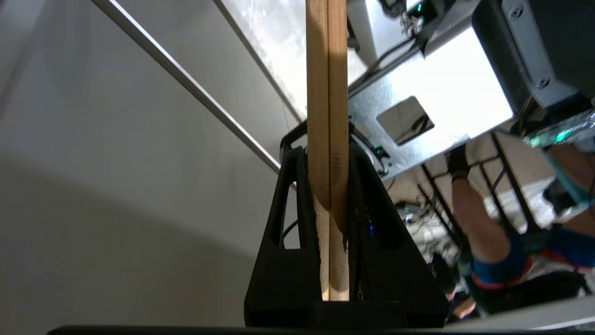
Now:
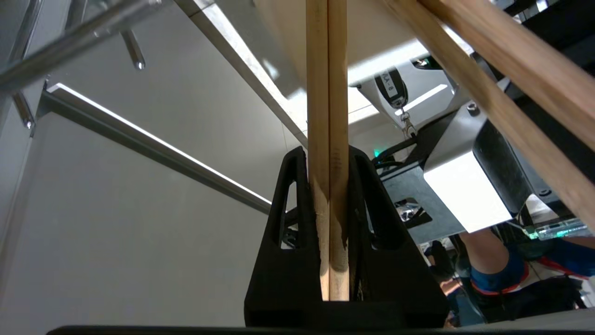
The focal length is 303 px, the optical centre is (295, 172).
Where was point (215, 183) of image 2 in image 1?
[218, 117]
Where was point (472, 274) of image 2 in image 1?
[473, 266]
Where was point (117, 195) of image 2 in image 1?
[124, 82]
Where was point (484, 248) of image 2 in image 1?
[485, 233]
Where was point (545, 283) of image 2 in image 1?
[547, 277]
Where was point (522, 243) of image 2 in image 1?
[524, 234]
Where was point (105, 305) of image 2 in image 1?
[105, 161]
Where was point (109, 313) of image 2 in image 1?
[108, 169]
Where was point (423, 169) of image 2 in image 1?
[424, 54]
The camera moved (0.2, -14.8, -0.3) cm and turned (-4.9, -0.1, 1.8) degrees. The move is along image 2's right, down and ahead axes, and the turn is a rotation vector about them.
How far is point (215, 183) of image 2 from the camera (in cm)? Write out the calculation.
In image 1: (218, 117)
Lens distortion: small
Without the rotation = (218, 117) rotated by (4.9, 0.1, -1.8) degrees = (215, 92)
Parallax in y = 92 - 183 = -91 px
Pixels from centre = 92 - 172 = -80 px
Depth = (focal length * move down - pixels from centre * move ahead) / parallax = (303 * (-14.8) - (-80) * (-0.3)) / (-91) = (-4484.4 - 24) / (-91) = -4508.4 / (-91) = 49.5 cm
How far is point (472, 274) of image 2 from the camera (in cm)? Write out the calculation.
In image 1: (473, 266)
Lens distortion: small
Without the rotation = (473, 266) rotated by (4.9, 0.1, -1.8) degrees = (472, 233)
Parallax in y = 233 - 274 = -41 px
Pixels from centre = 233 - 172 = 61 px
Depth = (focal length * move down - pixels from centre * move ahead) / parallax = (303 * (-14.8) - 61 * (-0.3)) / (-41) = (-4484.4 - (-18.3)) / (-41) = -4466.1 / (-41) = 108.9 cm
